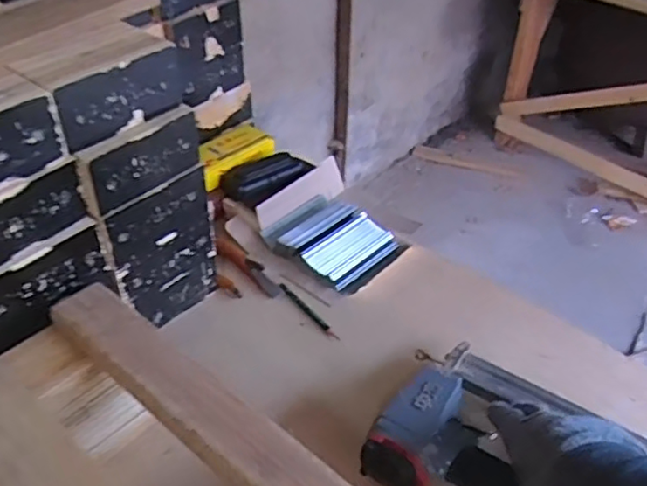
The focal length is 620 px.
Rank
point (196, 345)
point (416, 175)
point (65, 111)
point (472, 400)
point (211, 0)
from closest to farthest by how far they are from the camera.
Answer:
1. point (65, 111)
2. point (472, 400)
3. point (196, 345)
4. point (211, 0)
5. point (416, 175)

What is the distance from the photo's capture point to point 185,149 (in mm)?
587

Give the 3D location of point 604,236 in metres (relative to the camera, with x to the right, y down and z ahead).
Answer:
(0.781, -0.018, 1.712)

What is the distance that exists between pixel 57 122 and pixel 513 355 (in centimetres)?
51.7

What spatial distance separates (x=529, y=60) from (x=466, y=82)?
0.795 feet

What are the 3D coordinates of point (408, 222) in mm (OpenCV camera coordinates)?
(251, -61, 1832)

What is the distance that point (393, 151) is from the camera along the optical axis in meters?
1.952

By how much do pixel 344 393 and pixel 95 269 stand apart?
0.277 metres

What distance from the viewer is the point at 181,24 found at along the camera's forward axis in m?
0.733

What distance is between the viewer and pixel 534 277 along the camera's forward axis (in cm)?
166.8

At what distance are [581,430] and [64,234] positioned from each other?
0.439m

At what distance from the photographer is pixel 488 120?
6.766ft

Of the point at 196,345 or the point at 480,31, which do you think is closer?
the point at 196,345

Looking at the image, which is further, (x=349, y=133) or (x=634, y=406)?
(x=349, y=133)

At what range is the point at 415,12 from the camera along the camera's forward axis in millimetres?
1692

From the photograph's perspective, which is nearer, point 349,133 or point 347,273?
point 347,273

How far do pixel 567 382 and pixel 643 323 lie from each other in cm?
101.0

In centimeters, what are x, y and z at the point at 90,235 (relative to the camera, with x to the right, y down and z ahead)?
(-20.2, -0.6, 54.2)

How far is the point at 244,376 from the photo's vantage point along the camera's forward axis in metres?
0.649

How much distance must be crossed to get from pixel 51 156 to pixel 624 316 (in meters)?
1.459

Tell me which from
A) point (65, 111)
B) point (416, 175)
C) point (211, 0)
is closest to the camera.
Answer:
point (65, 111)

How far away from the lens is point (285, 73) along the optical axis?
1463 mm

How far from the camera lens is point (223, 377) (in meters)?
0.648
